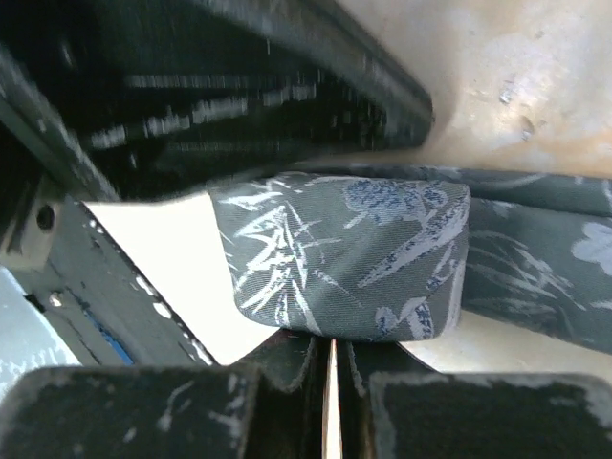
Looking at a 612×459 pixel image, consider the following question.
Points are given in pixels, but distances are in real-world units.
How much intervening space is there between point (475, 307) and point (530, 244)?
24mm

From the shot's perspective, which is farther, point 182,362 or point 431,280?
point 182,362

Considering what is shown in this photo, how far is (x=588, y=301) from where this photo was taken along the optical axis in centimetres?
9.1

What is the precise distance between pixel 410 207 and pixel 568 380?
2.25 inches

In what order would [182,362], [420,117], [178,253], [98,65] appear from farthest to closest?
[182,362] > [178,253] > [420,117] > [98,65]

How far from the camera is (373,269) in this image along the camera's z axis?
0.088 m

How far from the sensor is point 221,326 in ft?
0.660

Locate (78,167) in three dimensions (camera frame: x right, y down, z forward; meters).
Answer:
(-0.047, -0.013, 0.090)

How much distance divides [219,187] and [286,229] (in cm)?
2.3

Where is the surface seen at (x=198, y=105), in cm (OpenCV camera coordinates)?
(-2.3, -2.6, 9.0)

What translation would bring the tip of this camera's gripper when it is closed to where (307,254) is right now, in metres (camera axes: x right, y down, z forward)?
(-0.010, -0.016, -0.055)

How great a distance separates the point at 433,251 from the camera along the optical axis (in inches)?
3.42

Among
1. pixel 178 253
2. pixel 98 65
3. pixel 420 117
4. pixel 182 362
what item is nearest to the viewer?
pixel 98 65

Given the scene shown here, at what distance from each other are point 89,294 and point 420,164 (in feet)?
0.747

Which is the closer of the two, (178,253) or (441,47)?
(441,47)

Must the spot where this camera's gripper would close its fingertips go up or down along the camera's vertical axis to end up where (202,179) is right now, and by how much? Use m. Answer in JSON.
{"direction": "up", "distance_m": 0.034}

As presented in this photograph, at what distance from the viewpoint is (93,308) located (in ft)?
0.875

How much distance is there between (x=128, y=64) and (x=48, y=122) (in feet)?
0.059

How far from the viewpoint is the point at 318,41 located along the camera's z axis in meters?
0.080

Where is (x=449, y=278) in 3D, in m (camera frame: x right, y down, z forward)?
(0.032, 0.011, 0.089)

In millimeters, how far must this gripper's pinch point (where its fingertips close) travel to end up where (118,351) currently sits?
173

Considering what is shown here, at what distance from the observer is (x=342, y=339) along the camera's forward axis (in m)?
0.091

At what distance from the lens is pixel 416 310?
0.088 metres

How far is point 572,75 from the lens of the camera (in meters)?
0.091

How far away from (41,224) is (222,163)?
1.60 inches

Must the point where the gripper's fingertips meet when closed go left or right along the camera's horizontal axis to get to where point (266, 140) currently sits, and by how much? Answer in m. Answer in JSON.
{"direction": "left", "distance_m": 0.020}

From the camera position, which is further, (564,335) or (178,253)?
(178,253)
